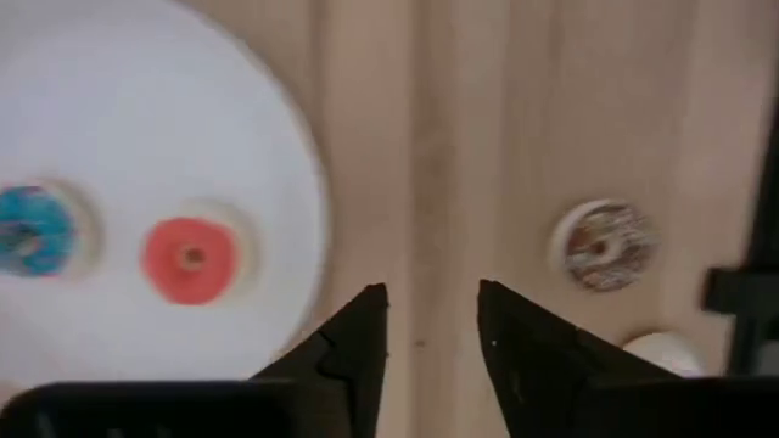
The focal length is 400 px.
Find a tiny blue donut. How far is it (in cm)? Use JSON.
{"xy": [24, 231], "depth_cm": 18.5}
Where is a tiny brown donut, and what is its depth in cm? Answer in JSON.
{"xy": [604, 243], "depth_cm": 19.9}
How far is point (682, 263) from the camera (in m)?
0.22
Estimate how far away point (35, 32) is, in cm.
17.6
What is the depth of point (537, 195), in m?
0.21
